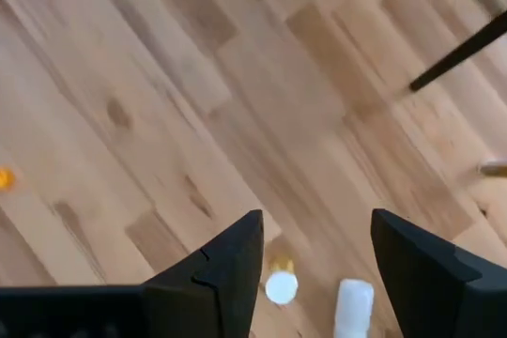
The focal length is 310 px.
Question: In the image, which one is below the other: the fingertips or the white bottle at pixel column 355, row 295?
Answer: the white bottle at pixel column 355, row 295

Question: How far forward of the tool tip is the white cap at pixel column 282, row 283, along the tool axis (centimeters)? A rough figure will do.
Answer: 10

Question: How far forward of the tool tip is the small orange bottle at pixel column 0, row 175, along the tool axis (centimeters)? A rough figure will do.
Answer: 19

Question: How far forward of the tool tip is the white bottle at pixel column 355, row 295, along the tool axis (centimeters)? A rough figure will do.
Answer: 13

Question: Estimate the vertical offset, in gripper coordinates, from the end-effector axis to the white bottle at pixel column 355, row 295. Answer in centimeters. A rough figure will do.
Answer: down by 16

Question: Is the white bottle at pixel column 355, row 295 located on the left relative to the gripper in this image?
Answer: no

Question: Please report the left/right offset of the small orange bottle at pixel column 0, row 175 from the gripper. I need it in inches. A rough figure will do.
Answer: left by 12

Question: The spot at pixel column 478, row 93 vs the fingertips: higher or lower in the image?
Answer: higher

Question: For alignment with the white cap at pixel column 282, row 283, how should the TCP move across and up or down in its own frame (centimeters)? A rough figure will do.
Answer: left by 2, down by 12

